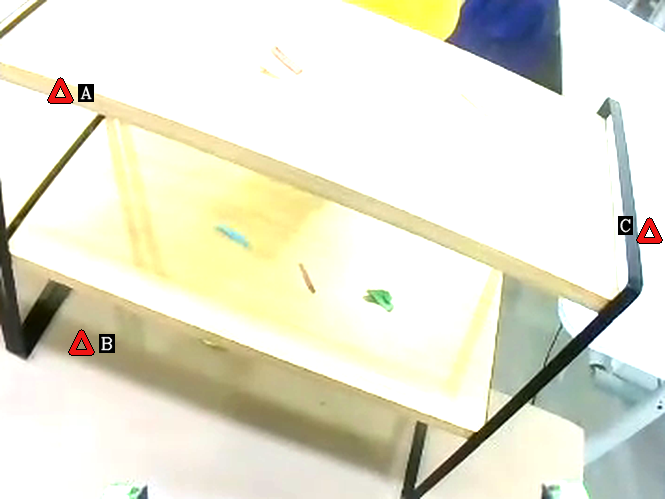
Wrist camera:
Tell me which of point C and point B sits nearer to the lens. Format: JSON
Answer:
{"value": "point B"}
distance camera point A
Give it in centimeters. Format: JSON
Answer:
{"value_cm": 36.0}
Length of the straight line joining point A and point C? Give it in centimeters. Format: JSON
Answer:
{"value_cm": 92.6}
